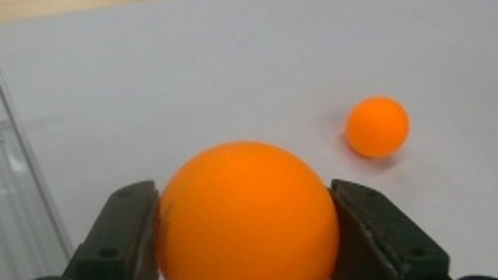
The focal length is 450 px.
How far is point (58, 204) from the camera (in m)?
0.236
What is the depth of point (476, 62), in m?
0.403
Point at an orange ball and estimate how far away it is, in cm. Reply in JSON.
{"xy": [377, 124], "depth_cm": 28.0}
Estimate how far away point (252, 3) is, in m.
0.393
